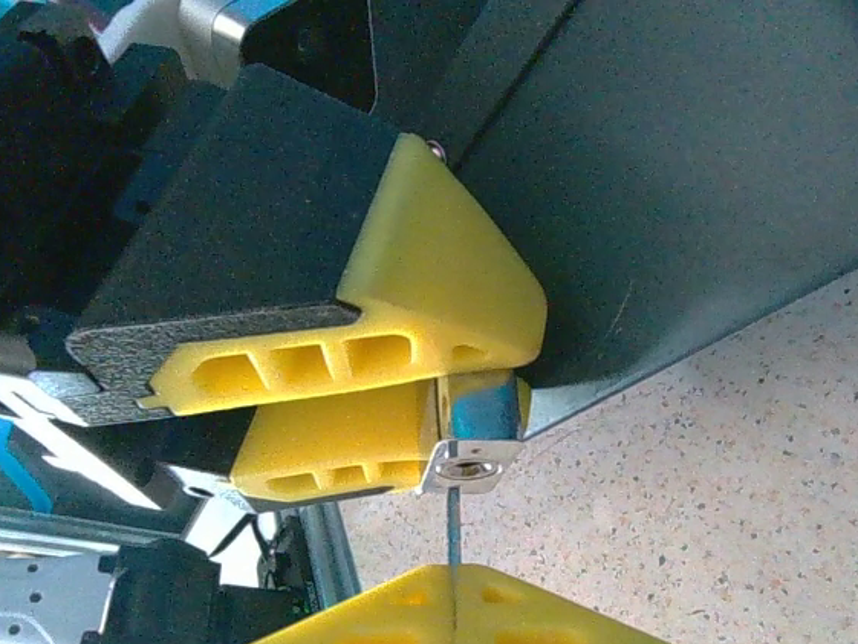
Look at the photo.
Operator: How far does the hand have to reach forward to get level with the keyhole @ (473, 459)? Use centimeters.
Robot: 2.3
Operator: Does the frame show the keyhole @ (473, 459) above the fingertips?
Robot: yes
